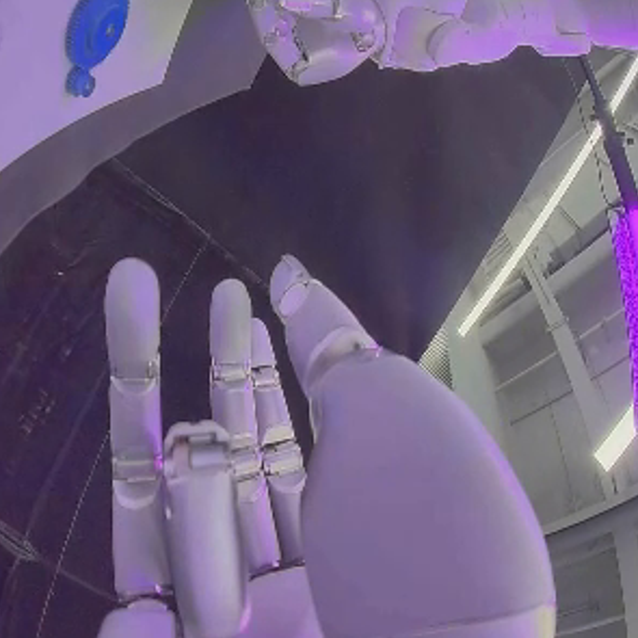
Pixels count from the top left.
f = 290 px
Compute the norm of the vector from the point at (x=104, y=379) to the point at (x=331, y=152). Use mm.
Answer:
Taking depth into account, the point at (x=104, y=379) and the point at (x=331, y=152) are 924 mm apart.
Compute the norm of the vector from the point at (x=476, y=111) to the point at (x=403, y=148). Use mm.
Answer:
Taking depth into account, the point at (x=476, y=111) and the point at (x=403, y=148) are 371 mm apart.
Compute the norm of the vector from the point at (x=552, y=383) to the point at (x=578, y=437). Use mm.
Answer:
Taking depth into account, the point at (x=552, y=383) and the point at (x=578, y=437) are 506 mm apart.
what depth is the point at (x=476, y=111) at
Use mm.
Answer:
Judging by eye, the point at (x=476, y=111) is 1033 mm from the camera.
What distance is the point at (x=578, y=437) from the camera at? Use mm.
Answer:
The z-distance from the camera to the point at (x=578, y=437) is 1811 mm.
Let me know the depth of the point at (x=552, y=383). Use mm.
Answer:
The point at (x=552, y=383) is at a depth of 2205 mm.
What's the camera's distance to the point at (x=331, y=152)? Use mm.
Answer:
Judging by eye, the point at (x=331, y=152) is 1027 mm from the camera.
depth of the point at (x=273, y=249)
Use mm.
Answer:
Along the camera's viewing axis, the point at (x=273, y=249) is 1127 mm out.
